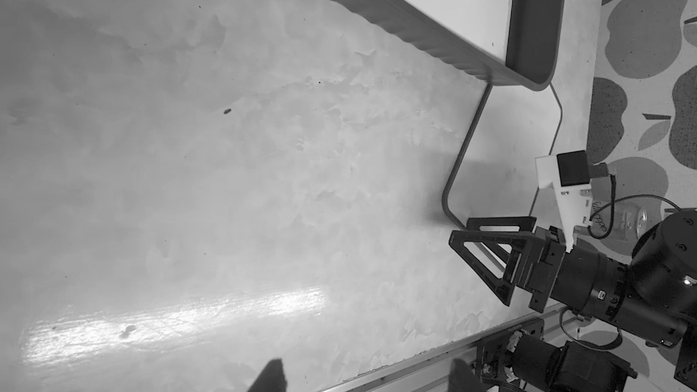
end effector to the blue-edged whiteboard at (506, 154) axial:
15.2 inches
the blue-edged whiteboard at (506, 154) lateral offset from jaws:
right by 7.6 inches
